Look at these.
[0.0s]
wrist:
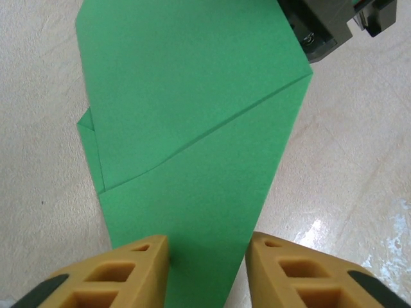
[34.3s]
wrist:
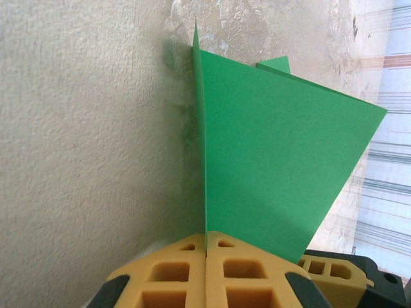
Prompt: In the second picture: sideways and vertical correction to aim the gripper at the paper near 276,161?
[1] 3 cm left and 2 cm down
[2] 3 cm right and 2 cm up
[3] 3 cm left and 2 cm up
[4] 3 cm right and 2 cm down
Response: 2

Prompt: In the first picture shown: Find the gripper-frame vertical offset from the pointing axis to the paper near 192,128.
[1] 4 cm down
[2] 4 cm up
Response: 2

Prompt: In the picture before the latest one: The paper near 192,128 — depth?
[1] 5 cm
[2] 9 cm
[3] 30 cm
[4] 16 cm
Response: 2

